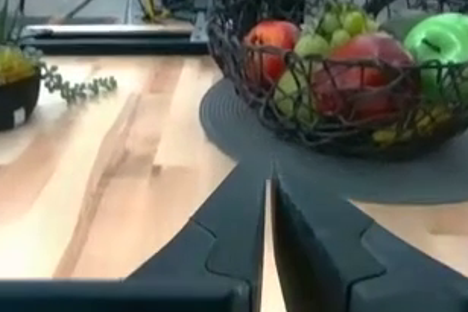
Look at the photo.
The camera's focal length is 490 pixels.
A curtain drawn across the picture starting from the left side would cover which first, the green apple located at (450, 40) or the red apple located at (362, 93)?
The red apple.
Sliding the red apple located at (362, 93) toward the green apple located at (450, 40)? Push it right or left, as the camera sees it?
Right.
